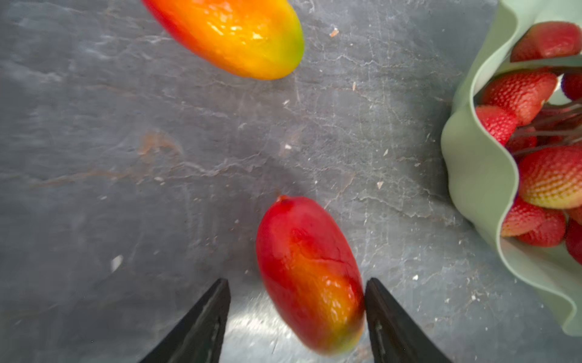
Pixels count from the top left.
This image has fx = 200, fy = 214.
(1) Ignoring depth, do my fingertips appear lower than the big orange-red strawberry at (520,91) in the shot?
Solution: Yes.
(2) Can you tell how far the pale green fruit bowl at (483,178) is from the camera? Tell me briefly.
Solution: Approximately 11.8 centimetres.
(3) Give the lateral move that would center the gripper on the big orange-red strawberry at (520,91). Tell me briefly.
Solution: Looks like 16.3 centimetres right.
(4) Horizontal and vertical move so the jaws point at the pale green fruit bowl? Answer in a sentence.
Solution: Translate 11.2 centimetres right and 3.3 centimetres up.
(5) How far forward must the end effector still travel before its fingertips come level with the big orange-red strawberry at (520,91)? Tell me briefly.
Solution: Something like 9.1 centimetres.
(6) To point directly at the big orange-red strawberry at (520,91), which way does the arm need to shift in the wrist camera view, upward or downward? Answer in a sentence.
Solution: Shift up, then it points at the big orange-red strawberry at (520,91).
